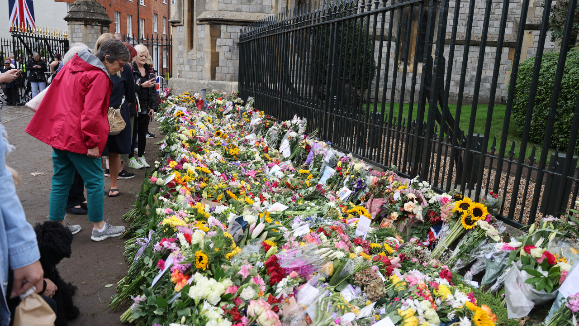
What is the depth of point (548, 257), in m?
2.508
